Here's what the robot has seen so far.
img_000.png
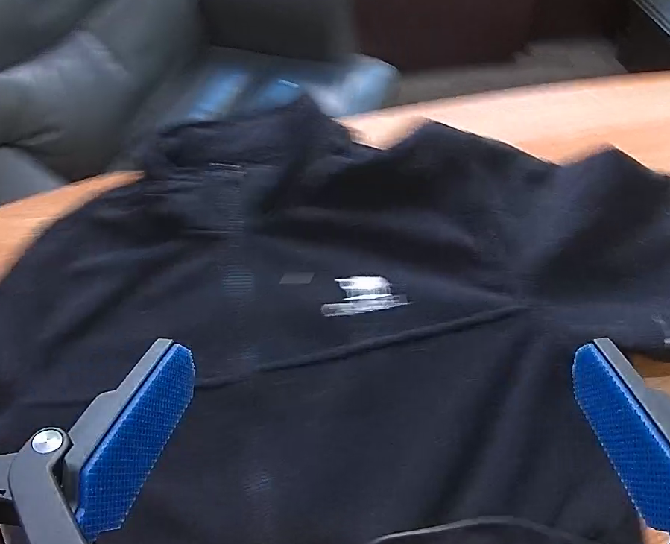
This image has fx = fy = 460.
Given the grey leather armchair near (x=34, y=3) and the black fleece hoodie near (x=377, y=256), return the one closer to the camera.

The black fleece hoodie.

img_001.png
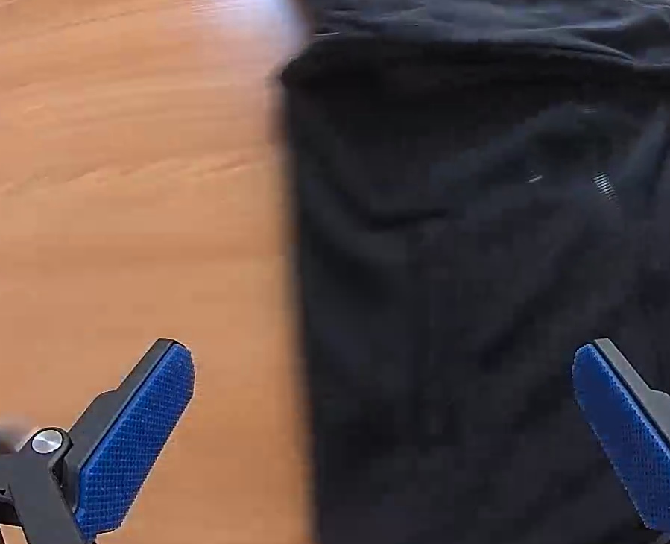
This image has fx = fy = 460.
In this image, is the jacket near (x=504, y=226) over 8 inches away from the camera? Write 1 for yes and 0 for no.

1

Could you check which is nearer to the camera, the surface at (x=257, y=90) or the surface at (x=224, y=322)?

The surface at (x=224, y=322).

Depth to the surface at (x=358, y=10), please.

14 inches.

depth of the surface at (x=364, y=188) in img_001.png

12 inches.

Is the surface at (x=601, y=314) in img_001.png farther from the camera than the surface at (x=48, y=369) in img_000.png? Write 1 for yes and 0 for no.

0

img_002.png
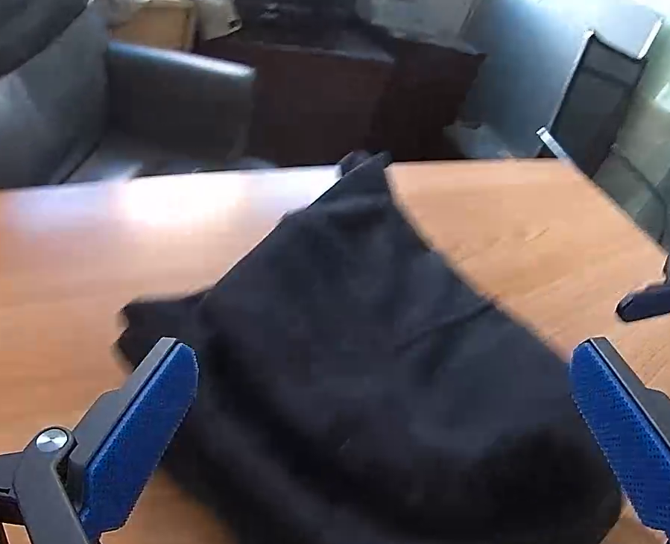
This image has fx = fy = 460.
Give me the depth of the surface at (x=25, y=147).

28 inches.

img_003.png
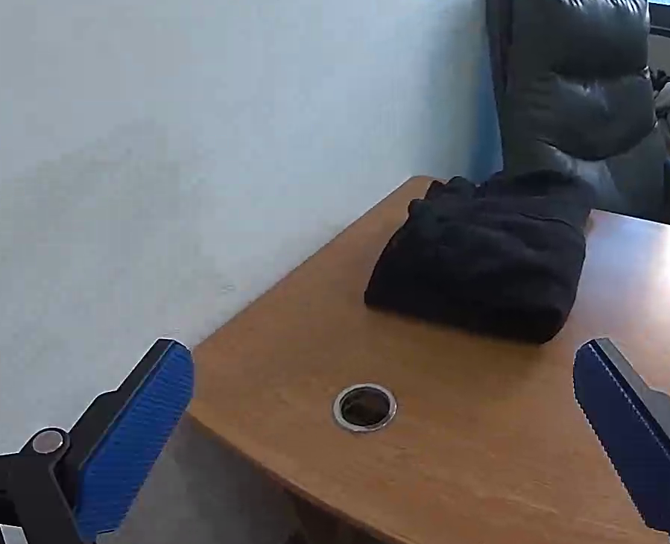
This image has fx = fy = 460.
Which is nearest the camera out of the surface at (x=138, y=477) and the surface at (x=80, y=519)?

The surface at (x=80, y=519).

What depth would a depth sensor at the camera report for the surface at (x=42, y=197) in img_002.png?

16 inches.

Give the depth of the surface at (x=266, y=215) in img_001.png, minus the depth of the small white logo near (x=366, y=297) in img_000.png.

-2 inches.

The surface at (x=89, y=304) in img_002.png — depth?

14 inches.

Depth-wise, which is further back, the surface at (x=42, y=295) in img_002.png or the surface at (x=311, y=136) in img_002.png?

The surface at (x=311, y=136) in img_002.png.

